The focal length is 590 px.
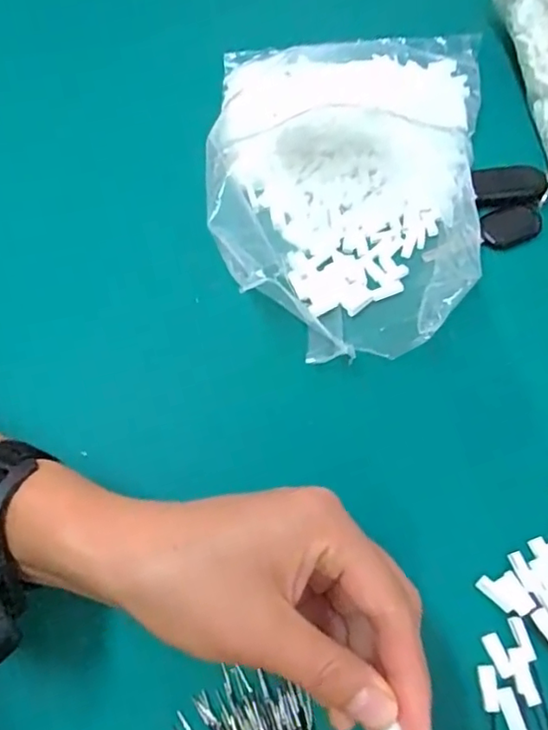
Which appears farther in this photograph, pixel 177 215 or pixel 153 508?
pixel 177 215

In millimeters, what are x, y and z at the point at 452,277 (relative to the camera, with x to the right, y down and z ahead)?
(99, -49, 332)

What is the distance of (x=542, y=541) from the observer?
0.306 m

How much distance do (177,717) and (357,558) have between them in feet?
0.446

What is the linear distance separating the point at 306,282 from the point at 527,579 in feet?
0.673

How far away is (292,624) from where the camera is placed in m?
0.199

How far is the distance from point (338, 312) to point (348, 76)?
0.627ft

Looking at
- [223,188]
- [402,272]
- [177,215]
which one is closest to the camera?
[223,188]

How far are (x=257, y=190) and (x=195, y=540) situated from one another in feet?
0.861

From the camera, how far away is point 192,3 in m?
0.771

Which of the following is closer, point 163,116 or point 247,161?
point 247,161

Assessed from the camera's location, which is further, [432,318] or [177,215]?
[177,215]

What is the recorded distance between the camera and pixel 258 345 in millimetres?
1119

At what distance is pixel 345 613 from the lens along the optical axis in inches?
9.32

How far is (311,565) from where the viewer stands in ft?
0.674

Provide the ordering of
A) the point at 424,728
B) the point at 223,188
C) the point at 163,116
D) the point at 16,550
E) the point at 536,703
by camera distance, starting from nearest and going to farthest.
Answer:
the point at 424,728 < the point at 16,550 < the point at 536,703 < the point at 223,188 < the point at 163,116

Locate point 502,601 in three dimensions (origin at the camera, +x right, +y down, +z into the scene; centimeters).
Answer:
(11.4, 11.8, 29.1)

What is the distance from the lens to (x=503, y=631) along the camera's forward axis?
0.286 m

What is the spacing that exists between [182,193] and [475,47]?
0.668 m

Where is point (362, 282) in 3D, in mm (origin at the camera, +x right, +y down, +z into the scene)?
(55, -52, 371)

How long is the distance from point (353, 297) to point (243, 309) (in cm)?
75.4

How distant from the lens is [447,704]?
279 millimetres

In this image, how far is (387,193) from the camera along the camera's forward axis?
15.74 inches
